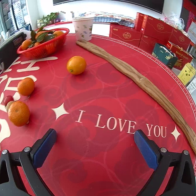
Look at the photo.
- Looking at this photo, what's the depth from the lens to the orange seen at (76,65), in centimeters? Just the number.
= 14
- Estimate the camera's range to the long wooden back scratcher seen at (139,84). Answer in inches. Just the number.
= 6
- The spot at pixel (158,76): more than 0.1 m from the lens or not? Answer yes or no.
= yes
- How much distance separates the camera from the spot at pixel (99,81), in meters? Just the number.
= 0.16
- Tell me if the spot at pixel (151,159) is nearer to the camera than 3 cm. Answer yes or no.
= no
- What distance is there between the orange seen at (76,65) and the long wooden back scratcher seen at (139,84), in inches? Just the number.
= 4
